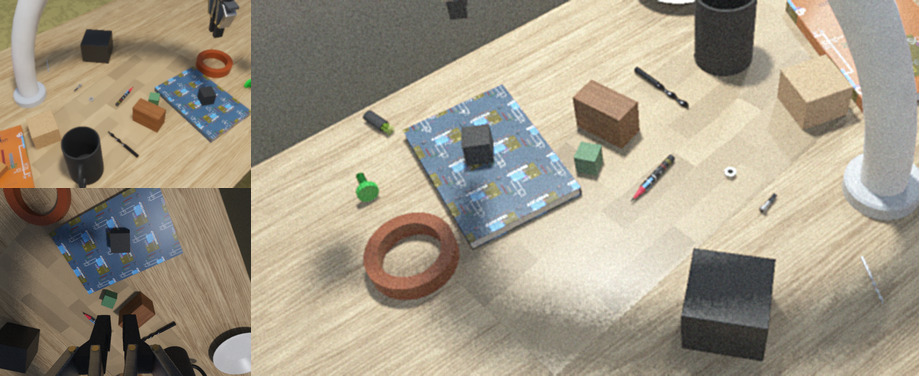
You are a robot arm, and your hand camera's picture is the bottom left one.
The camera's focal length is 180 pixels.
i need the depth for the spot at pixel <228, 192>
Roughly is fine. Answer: 24 in
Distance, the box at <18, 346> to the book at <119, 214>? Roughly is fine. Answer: 14 in
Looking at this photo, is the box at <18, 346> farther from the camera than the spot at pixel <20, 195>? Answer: yes
